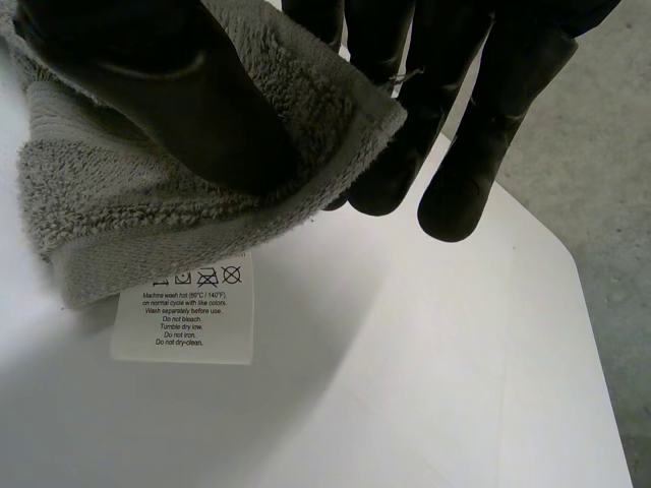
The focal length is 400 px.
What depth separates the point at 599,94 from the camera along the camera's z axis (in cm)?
52.4
